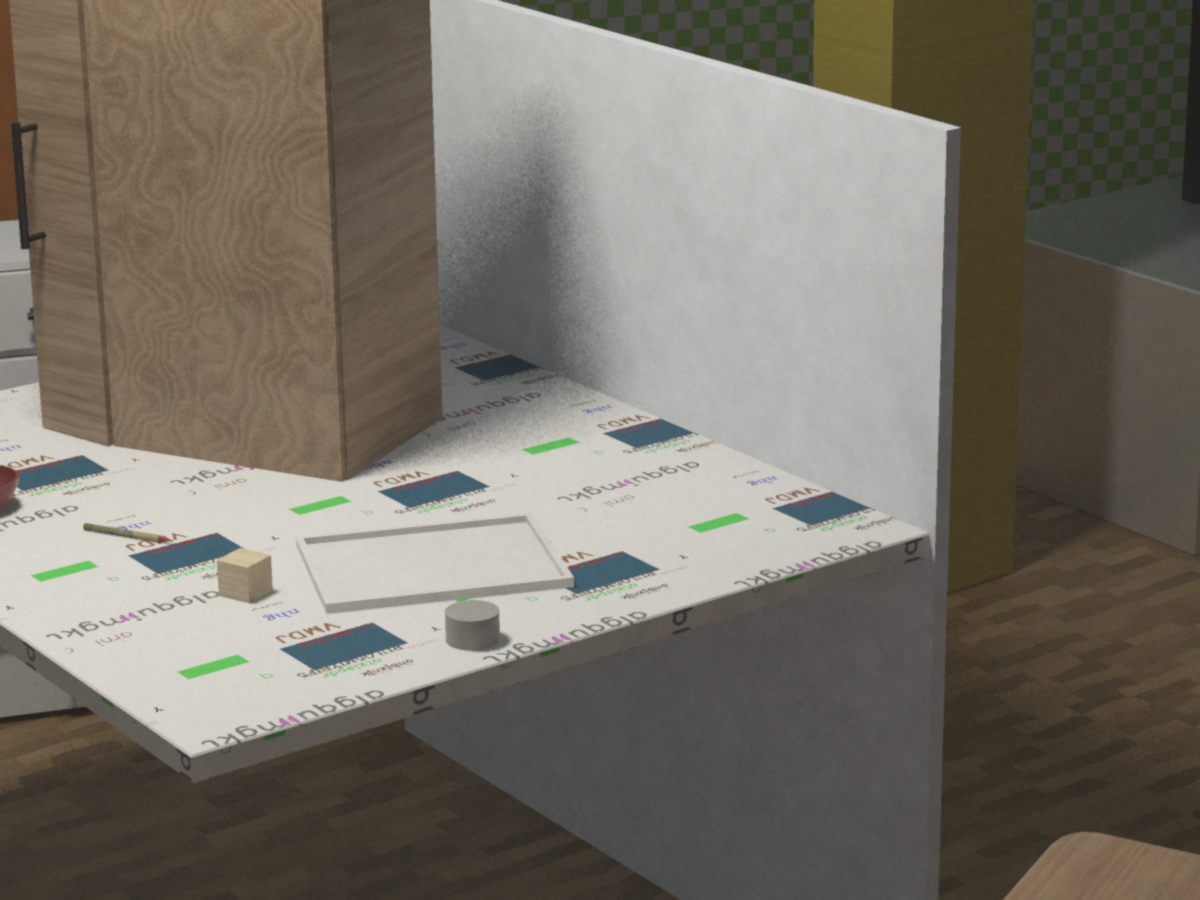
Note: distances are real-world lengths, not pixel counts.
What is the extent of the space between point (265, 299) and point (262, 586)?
1.412 feet

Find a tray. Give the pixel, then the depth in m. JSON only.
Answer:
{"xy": [431, 562], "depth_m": 3.315}

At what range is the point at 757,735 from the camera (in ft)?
12.251

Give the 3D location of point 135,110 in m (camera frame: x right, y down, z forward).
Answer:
(-0.532, -0.389, 3.519)

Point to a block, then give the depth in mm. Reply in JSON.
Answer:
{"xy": [244, 575], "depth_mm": 3212}

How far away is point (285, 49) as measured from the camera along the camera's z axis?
340.8 centimetres

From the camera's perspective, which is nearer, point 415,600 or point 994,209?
point 415,600

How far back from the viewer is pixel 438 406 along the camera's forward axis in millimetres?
3753

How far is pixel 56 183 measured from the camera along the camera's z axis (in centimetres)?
360.9

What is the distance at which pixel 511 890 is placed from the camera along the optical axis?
156.65 inches

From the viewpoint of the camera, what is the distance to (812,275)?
345.9cm

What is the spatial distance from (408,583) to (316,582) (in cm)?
9.7

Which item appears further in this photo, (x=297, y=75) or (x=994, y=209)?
(x=994, y=209)

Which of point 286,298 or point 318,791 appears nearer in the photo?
point 286,298

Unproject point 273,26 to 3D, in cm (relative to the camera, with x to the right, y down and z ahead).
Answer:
(-36.2, -47.0, 340.6)

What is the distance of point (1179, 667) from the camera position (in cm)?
462.0

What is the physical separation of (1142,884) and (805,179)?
89.6 cm

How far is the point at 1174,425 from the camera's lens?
5.009 metres

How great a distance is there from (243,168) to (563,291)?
54.3 centimetres
